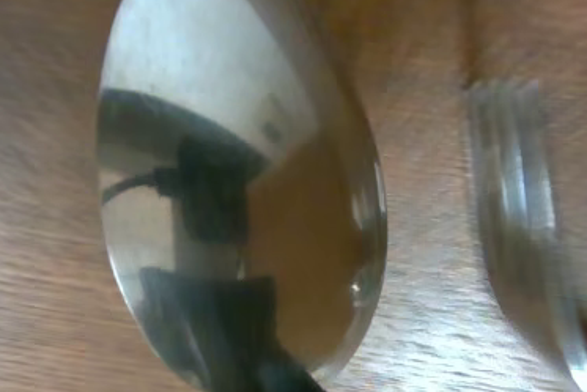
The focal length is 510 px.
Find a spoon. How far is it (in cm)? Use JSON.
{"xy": [243, 191], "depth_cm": 9.5}
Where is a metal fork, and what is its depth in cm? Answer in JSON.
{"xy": [515, 210], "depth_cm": 9.7}
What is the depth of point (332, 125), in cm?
9.1
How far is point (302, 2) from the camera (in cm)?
8.6
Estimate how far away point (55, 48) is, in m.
0.094
